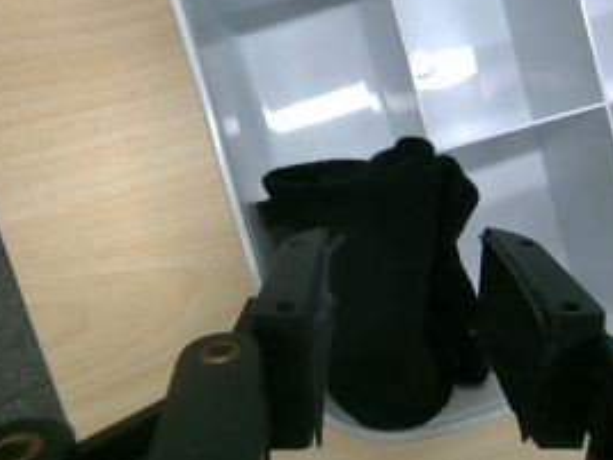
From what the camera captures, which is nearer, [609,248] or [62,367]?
[609,248]

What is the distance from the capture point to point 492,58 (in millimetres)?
207

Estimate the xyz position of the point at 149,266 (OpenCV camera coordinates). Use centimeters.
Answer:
(-6.4, 1.5, 21.3)

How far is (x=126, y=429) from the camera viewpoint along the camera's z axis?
6.6 cm

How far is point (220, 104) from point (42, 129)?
103mm

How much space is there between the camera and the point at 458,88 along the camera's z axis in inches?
8.18

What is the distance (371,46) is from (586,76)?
0.270 ft

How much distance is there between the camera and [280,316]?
0.072 meters

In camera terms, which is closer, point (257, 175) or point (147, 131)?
point (257, 175)

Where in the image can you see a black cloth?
(394, 225)

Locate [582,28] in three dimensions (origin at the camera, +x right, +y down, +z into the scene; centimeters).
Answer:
(9.2, -6.7, 15.7)

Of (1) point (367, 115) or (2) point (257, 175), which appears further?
(1) point (367, 115)

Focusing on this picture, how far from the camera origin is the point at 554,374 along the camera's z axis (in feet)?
0.231

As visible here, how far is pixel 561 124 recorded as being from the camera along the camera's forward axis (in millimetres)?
185

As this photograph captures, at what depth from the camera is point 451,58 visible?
207 mm

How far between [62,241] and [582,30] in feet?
0.691

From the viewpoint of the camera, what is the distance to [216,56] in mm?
159

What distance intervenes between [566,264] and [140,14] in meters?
0.207
